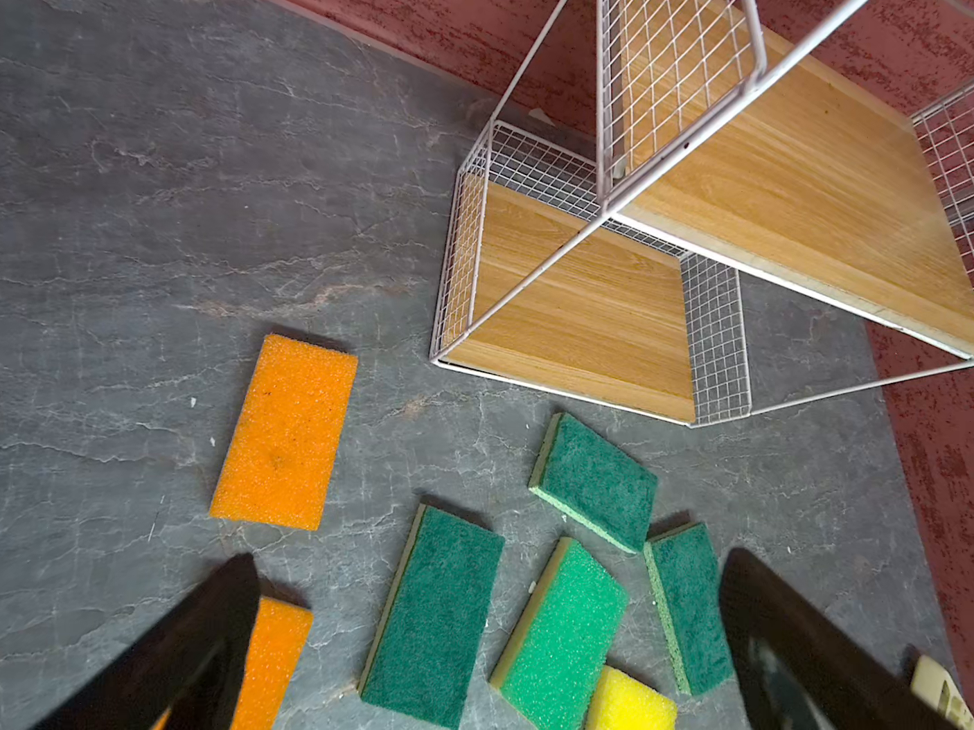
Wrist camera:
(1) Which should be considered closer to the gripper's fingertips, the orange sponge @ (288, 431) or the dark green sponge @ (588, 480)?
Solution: orange sponge
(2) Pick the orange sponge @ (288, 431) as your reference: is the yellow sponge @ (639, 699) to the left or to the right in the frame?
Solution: right
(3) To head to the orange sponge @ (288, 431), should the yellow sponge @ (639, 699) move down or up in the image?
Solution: up
